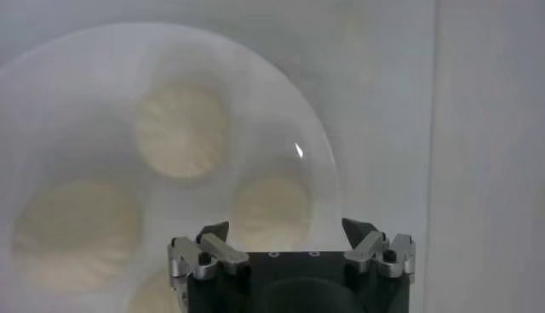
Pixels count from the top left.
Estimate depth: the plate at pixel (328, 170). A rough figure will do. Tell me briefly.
Roughly 12 inches from the viewpoint.

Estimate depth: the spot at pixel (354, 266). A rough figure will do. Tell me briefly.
Roughly 6 inches from the viewpoint.

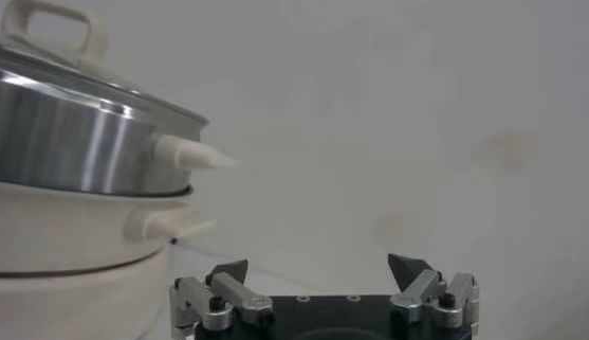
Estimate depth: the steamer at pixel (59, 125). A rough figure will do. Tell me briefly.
Roughly 8 inches from the viewpoint.

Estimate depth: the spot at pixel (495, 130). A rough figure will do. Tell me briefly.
Roughly 22 inches from the viewpoint.

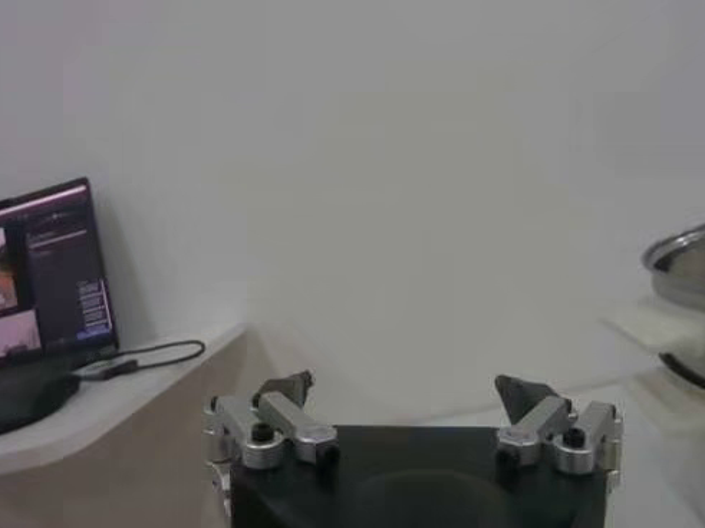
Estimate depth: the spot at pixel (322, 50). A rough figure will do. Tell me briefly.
Roughly 25 inches from the viewpoint.

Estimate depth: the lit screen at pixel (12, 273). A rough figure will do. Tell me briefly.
Roughly 29 inches from the viewpoint.

